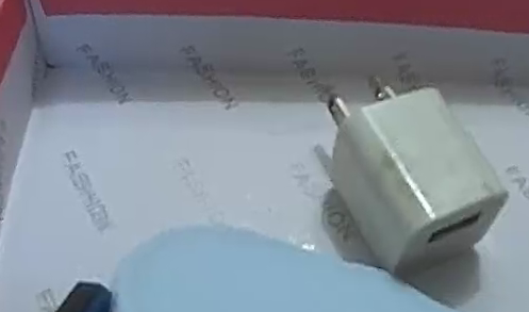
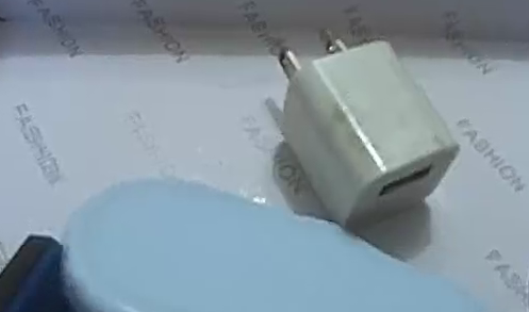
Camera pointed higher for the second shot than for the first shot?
no
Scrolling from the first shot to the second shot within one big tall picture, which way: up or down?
down
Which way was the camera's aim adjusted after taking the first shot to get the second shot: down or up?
down
